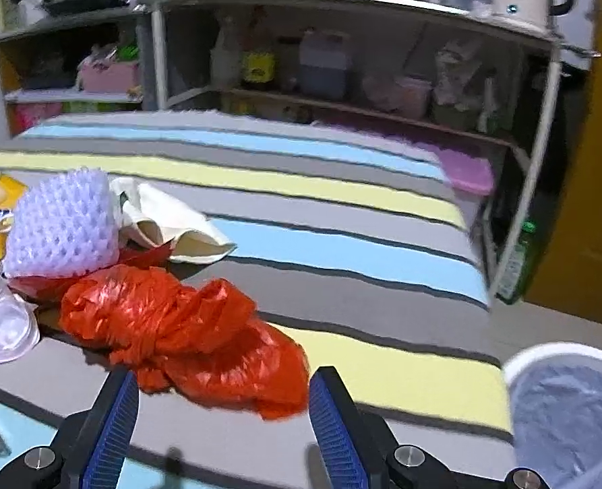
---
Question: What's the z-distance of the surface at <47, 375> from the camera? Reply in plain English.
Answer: About 17.6cm from the camera.

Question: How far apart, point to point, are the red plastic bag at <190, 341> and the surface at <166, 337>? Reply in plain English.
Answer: Just about 1.3cm.

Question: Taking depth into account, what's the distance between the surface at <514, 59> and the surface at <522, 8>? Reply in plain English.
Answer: Around 44.5cm, point to point.

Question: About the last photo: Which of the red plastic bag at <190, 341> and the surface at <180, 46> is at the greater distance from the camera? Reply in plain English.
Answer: My answer is the surface at <180, 46>.

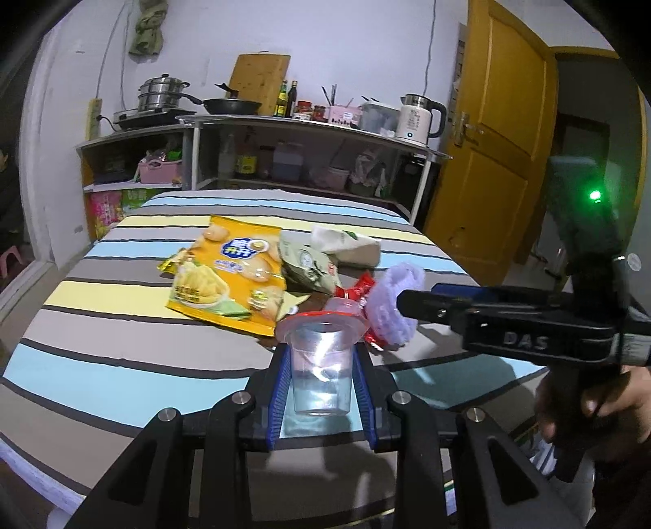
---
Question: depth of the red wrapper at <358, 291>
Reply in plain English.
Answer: Maybe 22.8cm.

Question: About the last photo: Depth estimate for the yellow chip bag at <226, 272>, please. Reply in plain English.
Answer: Maybe 20.1cm.

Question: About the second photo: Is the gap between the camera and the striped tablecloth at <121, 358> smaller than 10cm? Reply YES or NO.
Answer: NO

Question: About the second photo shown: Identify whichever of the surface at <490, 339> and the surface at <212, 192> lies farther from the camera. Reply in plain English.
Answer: The surface at <212, 192> is the more distant one.

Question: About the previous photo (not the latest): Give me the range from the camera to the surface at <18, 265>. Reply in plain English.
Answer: About 17.7cm from the camera.

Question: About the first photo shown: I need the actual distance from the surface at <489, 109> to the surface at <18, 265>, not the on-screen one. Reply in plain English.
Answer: I get 122.0cm.

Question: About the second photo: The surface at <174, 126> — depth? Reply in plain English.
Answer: The surface at <174, 126> sits about 73.8cm away.

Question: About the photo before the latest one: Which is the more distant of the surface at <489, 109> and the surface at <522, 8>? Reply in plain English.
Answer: It would be the surface at <489, 109>.

